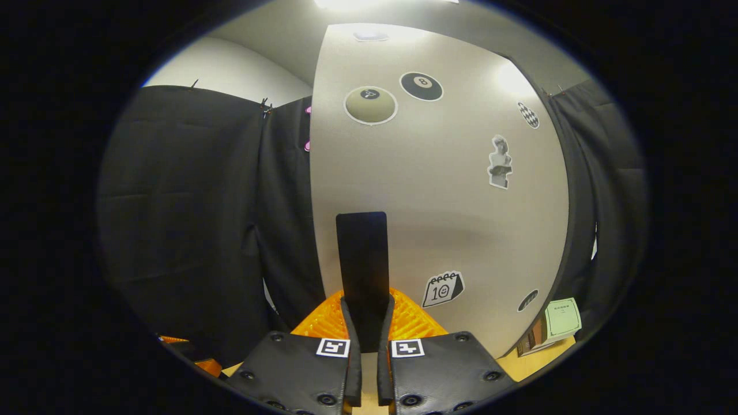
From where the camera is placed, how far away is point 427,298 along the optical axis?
0.15 metres

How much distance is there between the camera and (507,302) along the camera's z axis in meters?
0.15

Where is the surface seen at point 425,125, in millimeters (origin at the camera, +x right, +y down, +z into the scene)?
(46, -79, 129)

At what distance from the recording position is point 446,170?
0.13 m

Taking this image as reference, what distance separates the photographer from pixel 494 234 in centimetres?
14.9

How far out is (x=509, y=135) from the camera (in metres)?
0.14

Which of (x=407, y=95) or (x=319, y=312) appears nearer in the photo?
(x=319, y=312)

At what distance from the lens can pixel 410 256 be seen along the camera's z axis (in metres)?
0.14

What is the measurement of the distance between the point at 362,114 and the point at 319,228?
4.21 inches

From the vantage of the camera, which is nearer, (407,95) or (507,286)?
(407,95)

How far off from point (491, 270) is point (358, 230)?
0.15 meters

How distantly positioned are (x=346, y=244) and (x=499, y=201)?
0.490ft

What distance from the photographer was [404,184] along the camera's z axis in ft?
0.43

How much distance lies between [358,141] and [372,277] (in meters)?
0.11

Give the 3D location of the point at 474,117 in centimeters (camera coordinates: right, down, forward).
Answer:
(10.3, -10.5, 13.7)

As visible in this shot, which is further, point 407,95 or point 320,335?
point 407,95

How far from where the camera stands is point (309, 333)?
0.246ft
